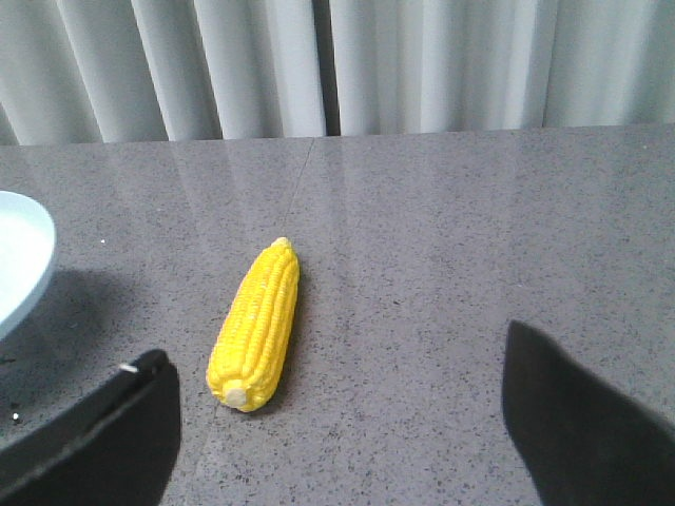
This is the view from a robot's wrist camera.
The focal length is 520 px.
Operator: Checking alignment with the corn at (256, 323): does the arm go left or right?
Robot: The lateral correction needed for the corn at (256, 323) is to the left.
